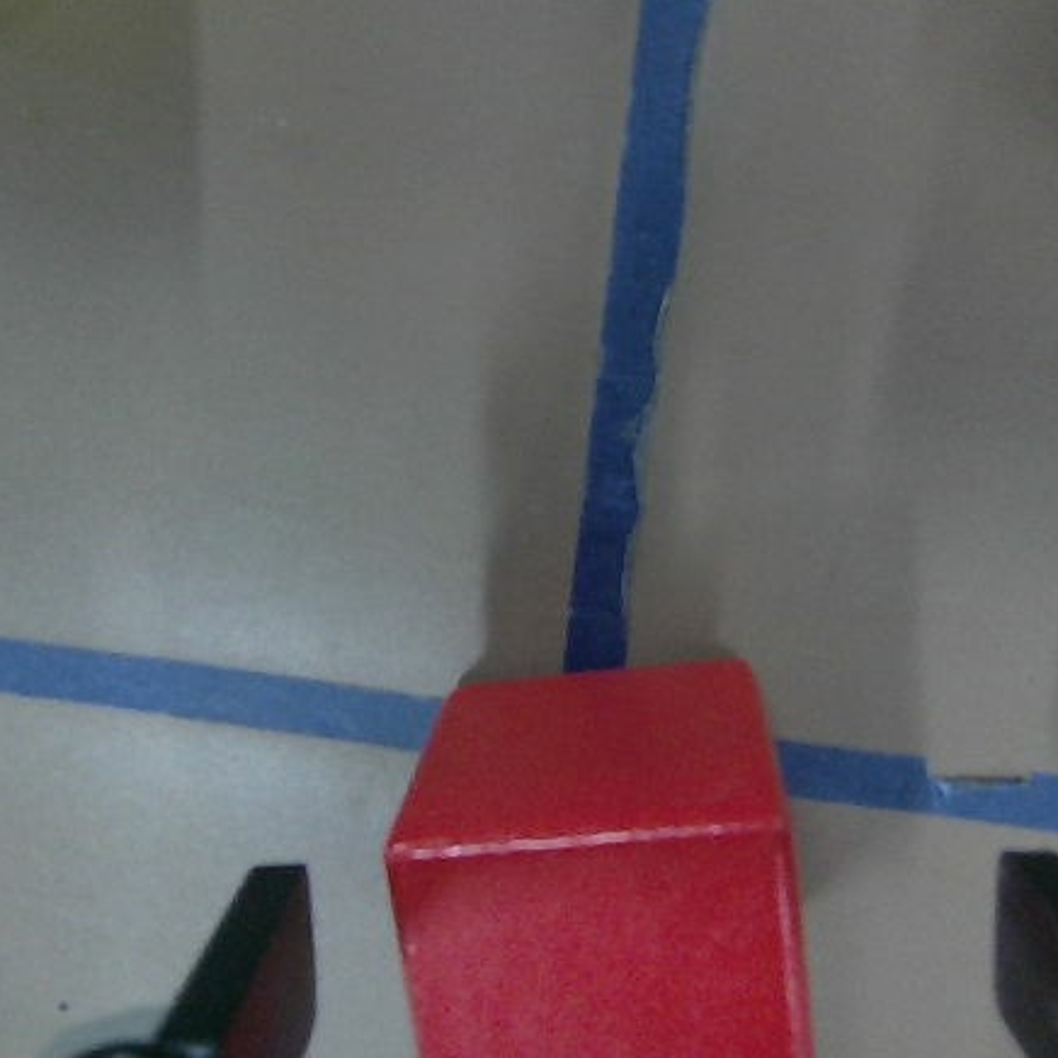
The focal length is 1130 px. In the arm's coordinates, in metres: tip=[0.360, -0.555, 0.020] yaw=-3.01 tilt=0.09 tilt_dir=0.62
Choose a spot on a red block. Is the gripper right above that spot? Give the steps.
Red block: pixel (593, 857)
Spot straight below the gripper: (646, 881)
Gap right in the image: about -0.005 m
Gap up in the image: about 0.016 m
Image right, in the arm's axes = (cos(yaw), sin(yaw)) = (cos(-3.01), sin(-3.01)) = (-0.991, -0.131)
Image up, in the arm's axes = (-sin(yaw), cos(yaw)) = (0.131, -0.991)
Move = gap right * image right + gap up * image up = -0.005 * (-0.991, -0.131) + 0.016 * (0.131, -0.991) = (0.007, -0.015) m
Goal = tip + move = (0.360, -0.555) + (0.007, -0.015) = (0.367, -0.570) m
Length of the move = sqrt(0.007^2 + (-0.015)^2) = 0.017 m
Lined up (within 0.02 m)? 0.017 < 0.02, so yes
